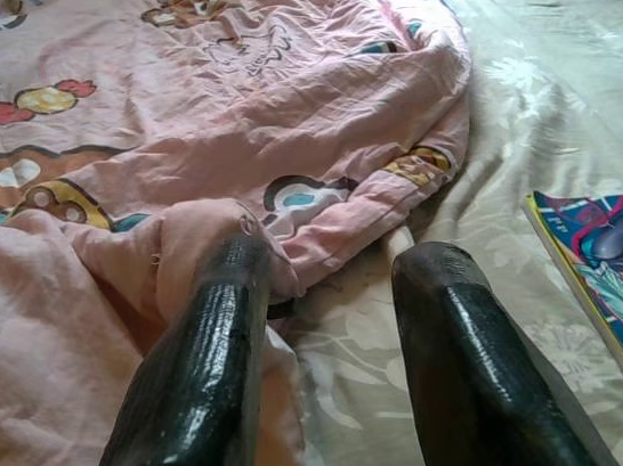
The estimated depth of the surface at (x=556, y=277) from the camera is 37 centimeters.
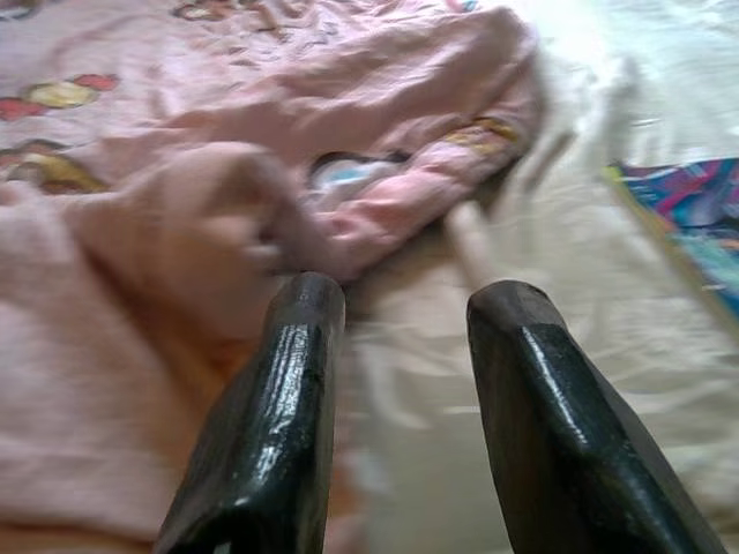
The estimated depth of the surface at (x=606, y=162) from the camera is 40 centimeters.
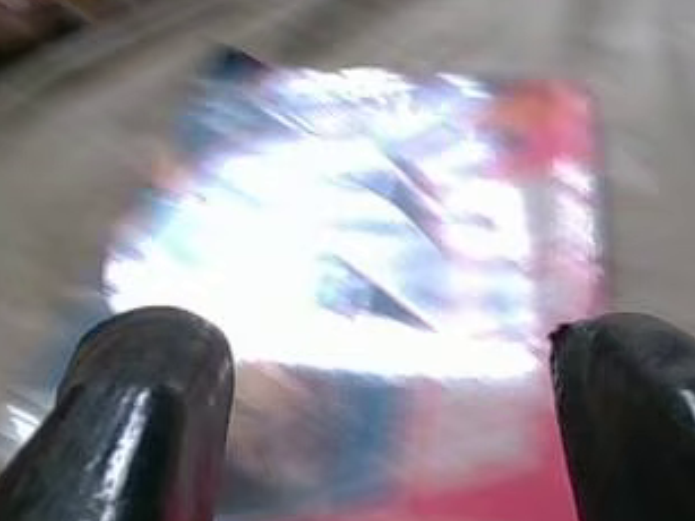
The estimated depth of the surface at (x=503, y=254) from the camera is 29 centimeters.
